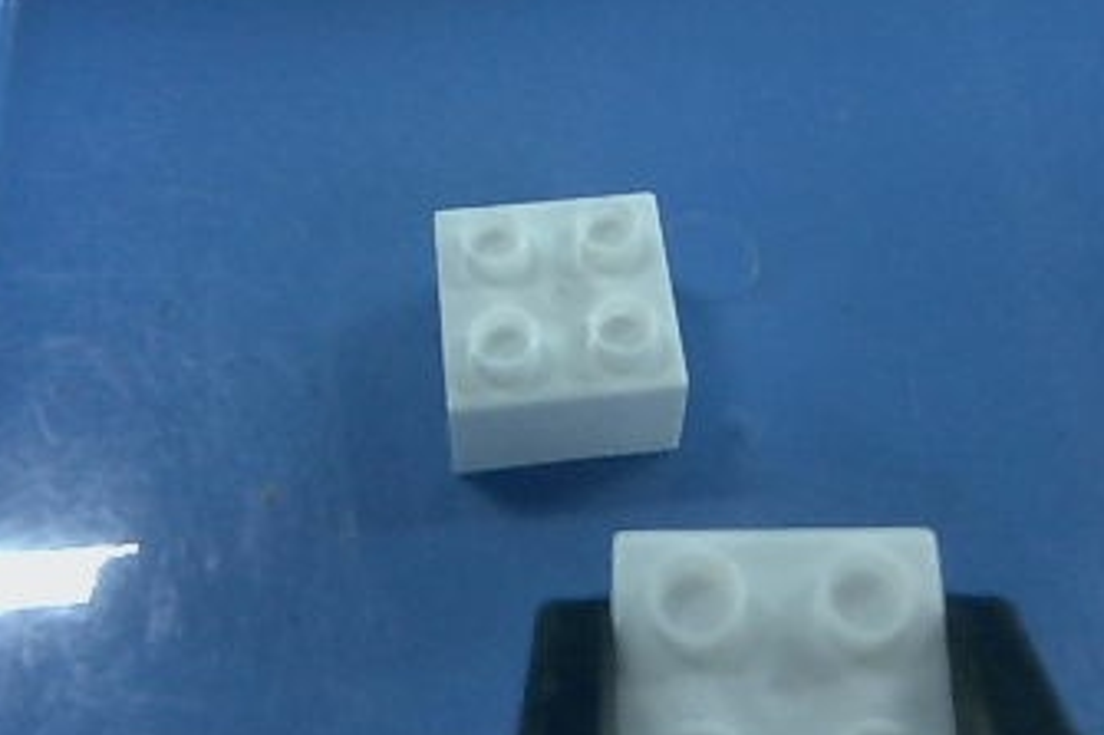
If I drew a straight line from the free block at <561, 327> to the held block at <785, 703>, how long would it be? Measure in inches. Use a full sentence.
The distance from the free block at <561, 327> to the held block at <785, 703> is 2.9 inches.

how wide is the free block at <561, 327>, more than 0.67 inches? (Y/N)
Y

What's the distance to the free block at <561, 327> from the camera position? Measure in inches. Use a full sentence.
Looking through the camera, the free block at <561, 327> is about 8.1 inches away.

